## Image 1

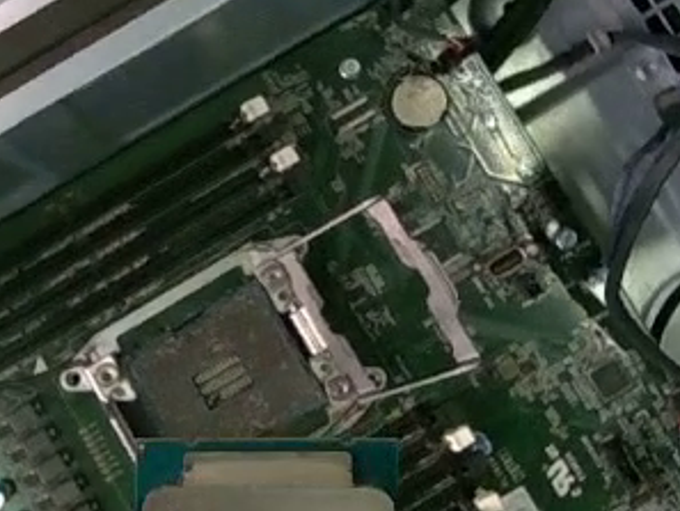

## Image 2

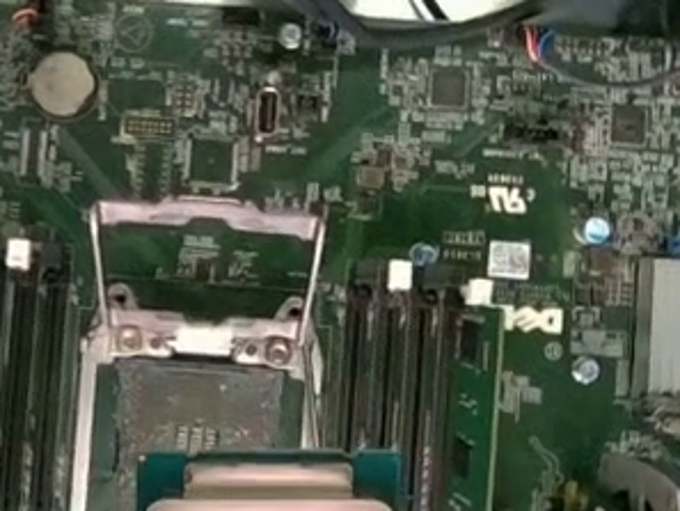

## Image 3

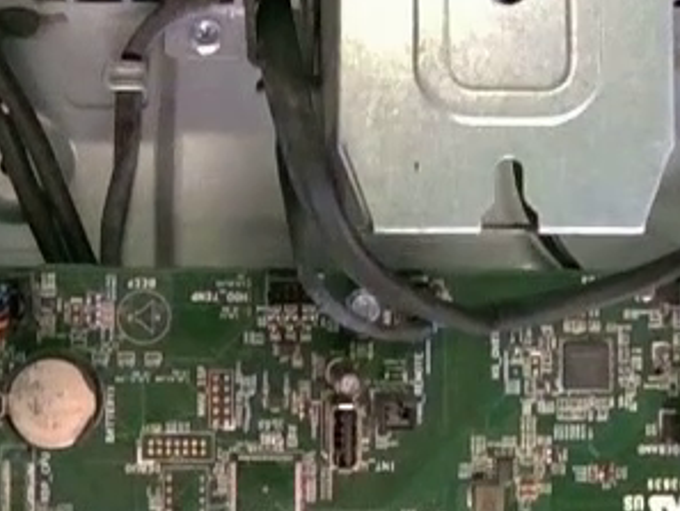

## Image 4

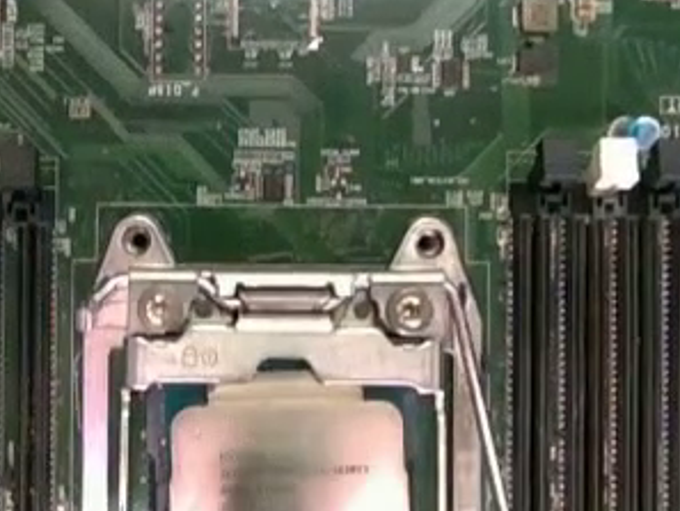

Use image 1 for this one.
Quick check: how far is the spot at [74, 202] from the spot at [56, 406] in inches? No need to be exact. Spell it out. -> three inches
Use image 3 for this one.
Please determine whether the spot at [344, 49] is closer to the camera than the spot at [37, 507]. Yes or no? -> yes
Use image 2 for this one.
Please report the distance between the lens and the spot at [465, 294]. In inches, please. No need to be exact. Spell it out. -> eleven inches
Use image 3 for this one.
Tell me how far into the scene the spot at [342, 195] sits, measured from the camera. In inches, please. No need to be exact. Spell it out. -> six inches
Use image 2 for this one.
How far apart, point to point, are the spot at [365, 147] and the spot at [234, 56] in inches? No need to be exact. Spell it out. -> two inches
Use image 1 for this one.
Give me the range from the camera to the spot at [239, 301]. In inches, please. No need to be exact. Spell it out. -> thirteen inches
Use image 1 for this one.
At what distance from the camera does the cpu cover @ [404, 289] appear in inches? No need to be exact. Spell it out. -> thirteen inches
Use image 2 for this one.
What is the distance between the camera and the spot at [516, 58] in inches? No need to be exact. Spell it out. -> twelve inches
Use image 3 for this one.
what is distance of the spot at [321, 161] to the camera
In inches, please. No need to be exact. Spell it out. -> six inches
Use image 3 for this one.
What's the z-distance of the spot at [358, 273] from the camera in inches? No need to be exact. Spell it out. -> six inches
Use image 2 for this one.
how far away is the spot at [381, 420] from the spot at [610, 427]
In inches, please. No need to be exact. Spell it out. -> three inches
